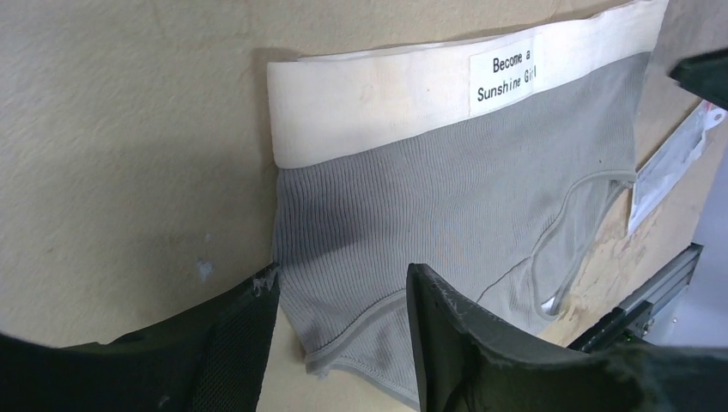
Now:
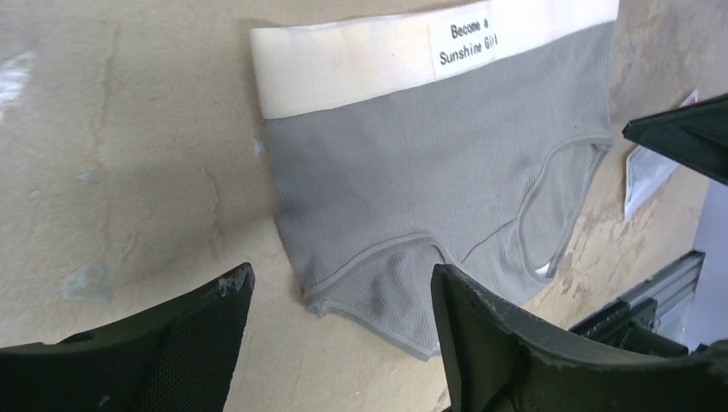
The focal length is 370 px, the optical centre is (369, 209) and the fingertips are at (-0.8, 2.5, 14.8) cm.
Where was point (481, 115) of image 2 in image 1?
[510, 153]
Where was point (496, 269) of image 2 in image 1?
[505, 310]
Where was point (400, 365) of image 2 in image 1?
[395, 410]
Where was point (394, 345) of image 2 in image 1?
[397, 399]
